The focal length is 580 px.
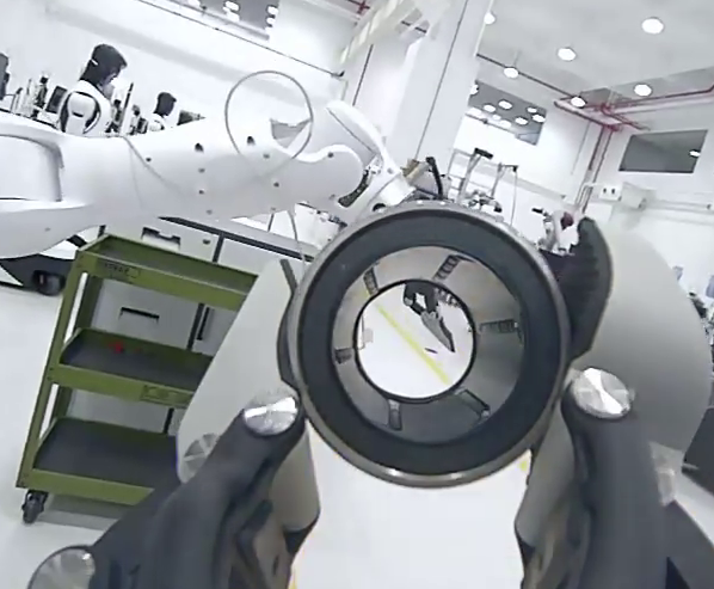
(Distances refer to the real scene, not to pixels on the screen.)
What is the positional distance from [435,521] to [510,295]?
2.280m

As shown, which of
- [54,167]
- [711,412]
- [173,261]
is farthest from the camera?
[711,412]

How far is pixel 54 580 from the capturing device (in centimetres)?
7.8

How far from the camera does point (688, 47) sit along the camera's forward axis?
6.038 meters

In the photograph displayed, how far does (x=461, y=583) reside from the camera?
1884 mm

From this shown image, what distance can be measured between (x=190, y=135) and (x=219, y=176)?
0.047m

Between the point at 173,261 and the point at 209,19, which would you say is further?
the point at 209,19

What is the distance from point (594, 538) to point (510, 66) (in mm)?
7856

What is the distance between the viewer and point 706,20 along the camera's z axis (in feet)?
17.682

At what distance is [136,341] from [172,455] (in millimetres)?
390

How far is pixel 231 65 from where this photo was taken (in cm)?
749.3

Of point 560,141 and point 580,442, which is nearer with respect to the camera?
point 580,442

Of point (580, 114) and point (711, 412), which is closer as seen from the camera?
point (711, 412)

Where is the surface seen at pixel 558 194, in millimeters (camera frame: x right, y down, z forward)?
(2564, -1306, 7213)

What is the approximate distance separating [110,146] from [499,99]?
7236mm

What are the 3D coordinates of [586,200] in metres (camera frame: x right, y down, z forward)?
(2.961, -1.235, 7.225)

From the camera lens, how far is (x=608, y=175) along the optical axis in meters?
7.324

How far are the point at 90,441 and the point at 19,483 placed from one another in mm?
242

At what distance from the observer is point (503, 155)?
706.4 centimetres

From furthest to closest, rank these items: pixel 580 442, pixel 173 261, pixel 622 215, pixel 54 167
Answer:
pixel 622 215, pixel 173 261, pixel 54 167, pixel 580 442

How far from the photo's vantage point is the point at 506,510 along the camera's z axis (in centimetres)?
244.0

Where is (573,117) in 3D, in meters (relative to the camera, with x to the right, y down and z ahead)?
(2.803, -2.334, 7.211)

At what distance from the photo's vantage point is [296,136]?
54.7cm
